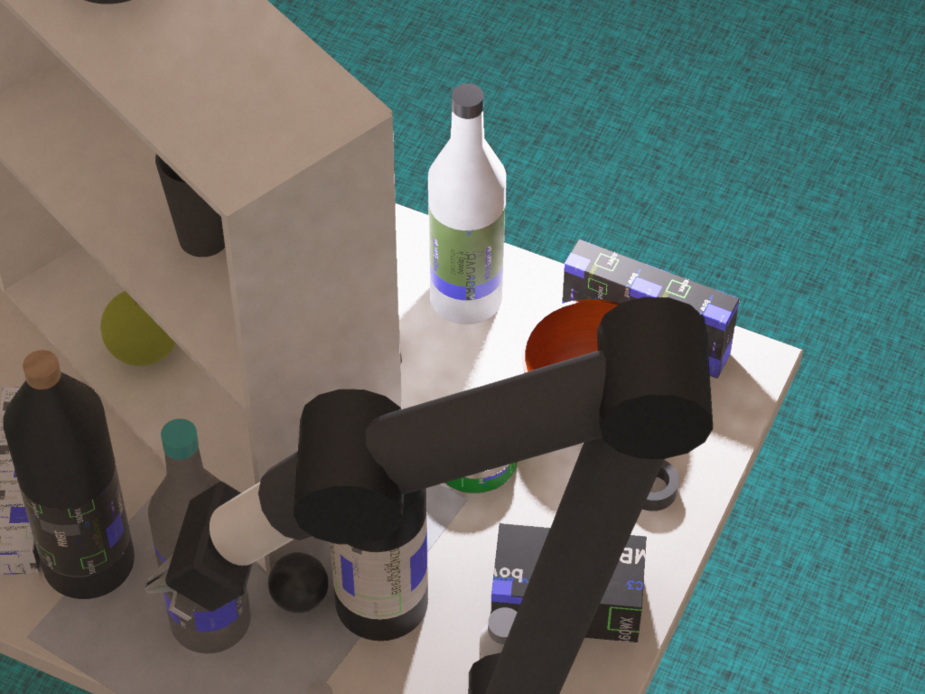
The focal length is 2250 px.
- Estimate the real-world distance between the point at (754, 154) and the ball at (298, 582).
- 1.74 metres
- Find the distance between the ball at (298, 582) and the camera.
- 2.07 metres
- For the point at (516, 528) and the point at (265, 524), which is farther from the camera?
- the point at (516, 528)
